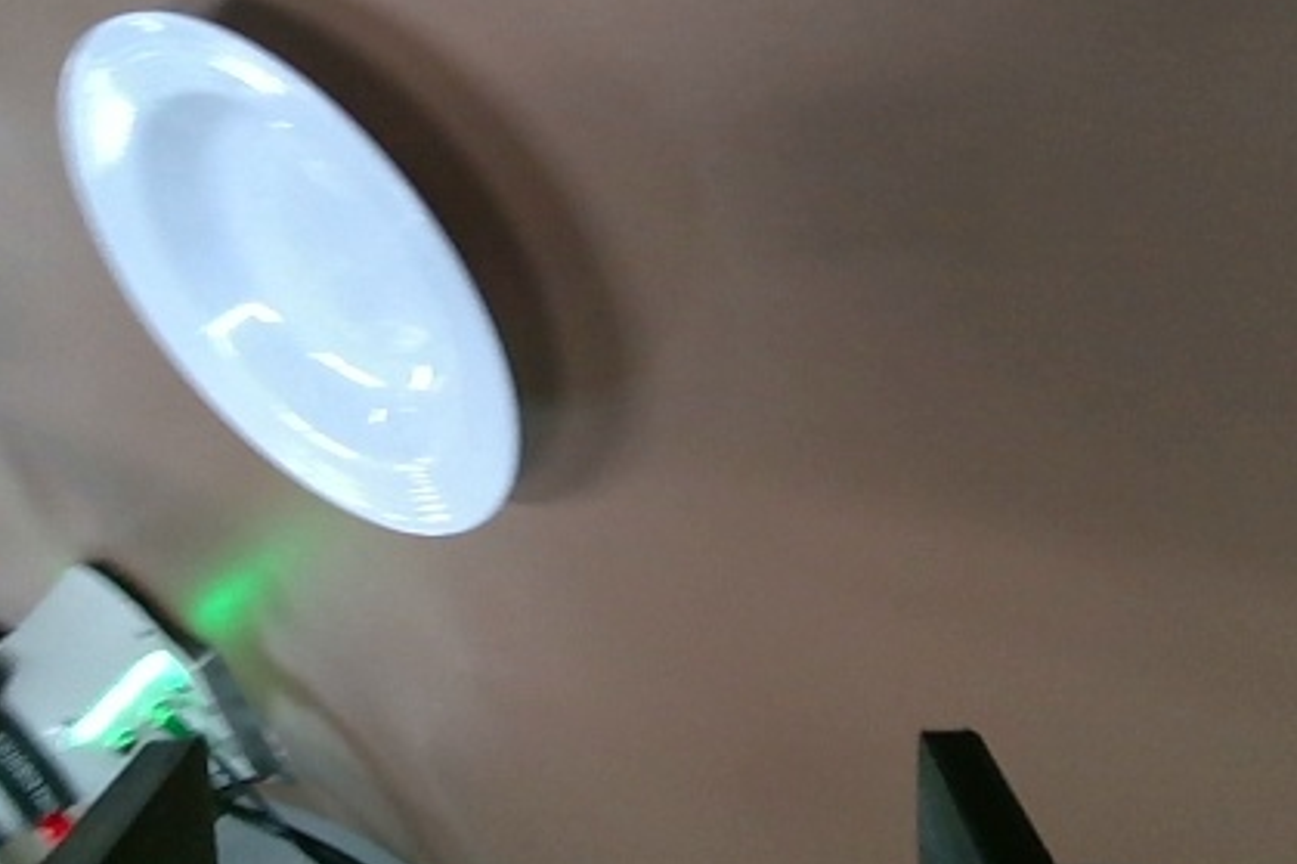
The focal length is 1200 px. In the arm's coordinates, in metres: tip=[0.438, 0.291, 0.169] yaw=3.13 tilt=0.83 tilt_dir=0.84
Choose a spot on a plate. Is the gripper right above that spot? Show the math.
Plate: at (264, 240)
Spot straight below the gripper: (1032, 179)
Error right in the picture ~ -0.280 m
Error up in the picture ~ -0.128 m
Picture right, in the arm's axes = (cos(yaw), sin(yaw)) = (cos(3.13), sin(3.13)) = (-1.000, 0.012)
Picture up, in the arm's axes = (-sin(yaw), cos(yaw)) = (-0.012, -1.000)
Move = error right * picture right + error up * picture up = -0.280 * (-1.000, 0.012) + (-0.128) * (-0.012, -1.000) = (0.282, 0.125) m
New position = tip + move = (0.438, 0.291) + (0.282, 0.125) = (0.720, 0.416) m
Distance to move = sqrt(0.282**2 + 0.125**2) = 0.308 m
Lined up (within 0.02 m)? 0.308 >= 0.02, so no
